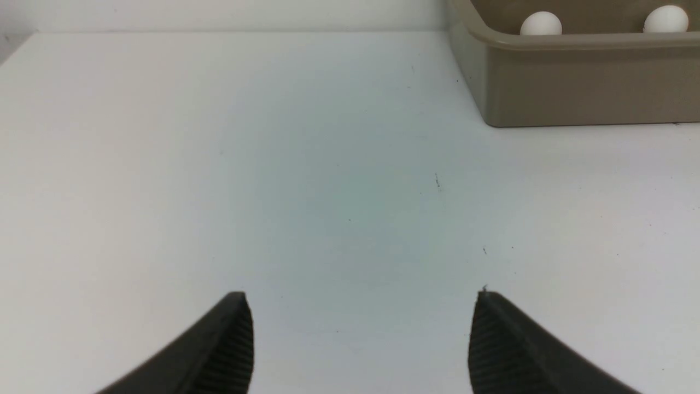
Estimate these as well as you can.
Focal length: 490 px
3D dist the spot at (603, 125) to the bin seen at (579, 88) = 6.1 cm
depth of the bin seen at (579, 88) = 38.1 cm
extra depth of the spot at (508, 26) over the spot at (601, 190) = 17.5 cm
